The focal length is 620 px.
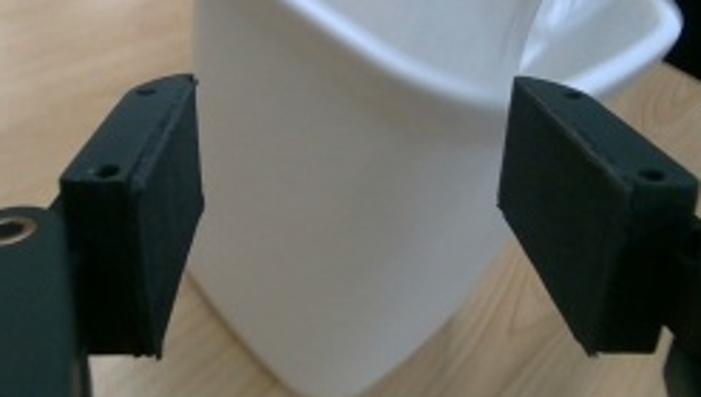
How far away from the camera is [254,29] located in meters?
0.15

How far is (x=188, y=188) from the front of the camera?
9.9 centimetres

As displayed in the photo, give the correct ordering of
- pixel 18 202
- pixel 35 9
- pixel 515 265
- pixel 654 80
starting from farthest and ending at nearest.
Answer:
pixel 654 80
pixel 35 9
pixel 515 265
pixel 18 202

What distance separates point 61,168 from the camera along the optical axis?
0.28 m

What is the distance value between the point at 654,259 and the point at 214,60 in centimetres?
13.1

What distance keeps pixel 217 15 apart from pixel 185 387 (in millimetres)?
139

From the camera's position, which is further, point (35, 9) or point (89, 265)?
point (35, 9)

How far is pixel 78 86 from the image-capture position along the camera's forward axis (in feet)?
1.07

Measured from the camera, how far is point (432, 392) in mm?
256

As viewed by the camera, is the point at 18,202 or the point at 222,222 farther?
the point at 18,202

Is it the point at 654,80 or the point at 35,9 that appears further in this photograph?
the point at 654,80

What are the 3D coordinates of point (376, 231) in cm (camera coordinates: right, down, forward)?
(0.7, 0.8, 16.9)

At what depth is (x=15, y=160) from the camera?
280mm

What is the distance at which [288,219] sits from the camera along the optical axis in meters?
0.18

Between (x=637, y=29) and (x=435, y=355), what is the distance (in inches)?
5.94

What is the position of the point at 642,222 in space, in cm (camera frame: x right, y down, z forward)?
(3.5, 0.3, 7.7)

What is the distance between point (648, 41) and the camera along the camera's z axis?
0.568ft

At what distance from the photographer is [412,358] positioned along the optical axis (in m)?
0.27

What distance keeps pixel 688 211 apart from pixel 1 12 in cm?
39.3

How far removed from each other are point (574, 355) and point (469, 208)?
0.15 m

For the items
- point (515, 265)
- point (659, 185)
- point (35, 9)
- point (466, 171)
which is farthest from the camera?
point (35, 9)

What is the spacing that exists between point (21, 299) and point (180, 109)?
0.136ft

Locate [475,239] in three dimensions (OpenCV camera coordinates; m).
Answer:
(0.038, 0.012, 0.195)
